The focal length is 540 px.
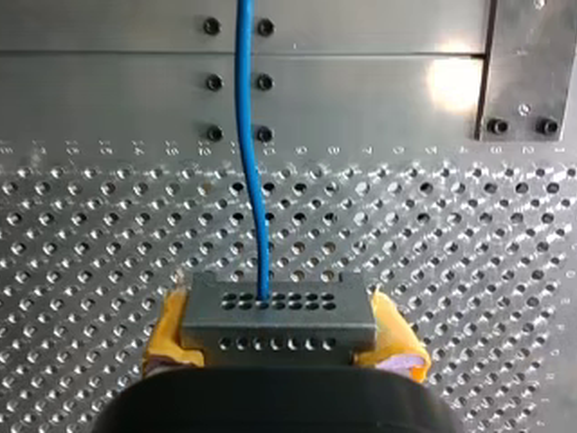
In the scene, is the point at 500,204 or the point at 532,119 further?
the point at 500,204

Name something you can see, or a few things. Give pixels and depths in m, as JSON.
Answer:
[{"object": "connector", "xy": [280, 313], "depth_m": 0.115}]

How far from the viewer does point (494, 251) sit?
362mm

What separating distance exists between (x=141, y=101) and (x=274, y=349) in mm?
246

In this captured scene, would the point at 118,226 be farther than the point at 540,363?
No

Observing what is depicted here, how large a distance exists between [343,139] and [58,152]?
0.17 metres

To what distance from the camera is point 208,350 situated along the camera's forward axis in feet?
0.37

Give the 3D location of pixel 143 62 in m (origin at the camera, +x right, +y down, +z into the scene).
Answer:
(-0.085, -0.090, 0.317)

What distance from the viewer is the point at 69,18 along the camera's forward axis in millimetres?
308

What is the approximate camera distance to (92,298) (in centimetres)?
35.8

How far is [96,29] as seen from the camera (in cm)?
31.0

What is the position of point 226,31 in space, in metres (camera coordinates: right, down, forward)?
(-0.036, -0.106, 0.314)

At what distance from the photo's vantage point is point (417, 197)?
1.146 ft

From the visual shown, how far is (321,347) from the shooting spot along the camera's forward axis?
113mm

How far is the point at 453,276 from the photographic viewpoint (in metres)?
0.37

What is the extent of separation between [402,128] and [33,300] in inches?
10.38

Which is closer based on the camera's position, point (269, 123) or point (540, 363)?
point (269, 123)

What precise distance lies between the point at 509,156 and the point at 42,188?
292 millimetres
